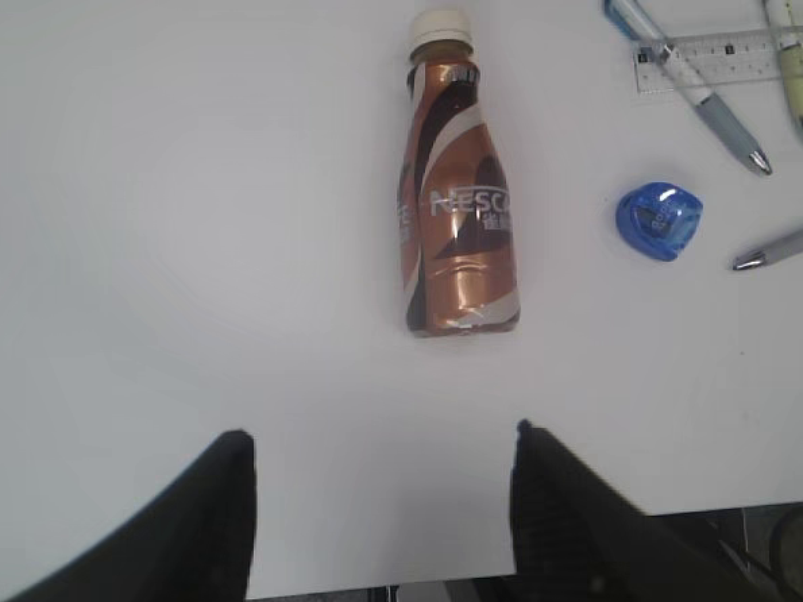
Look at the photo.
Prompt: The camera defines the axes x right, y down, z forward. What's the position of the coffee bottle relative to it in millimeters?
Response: 39, -50, 316

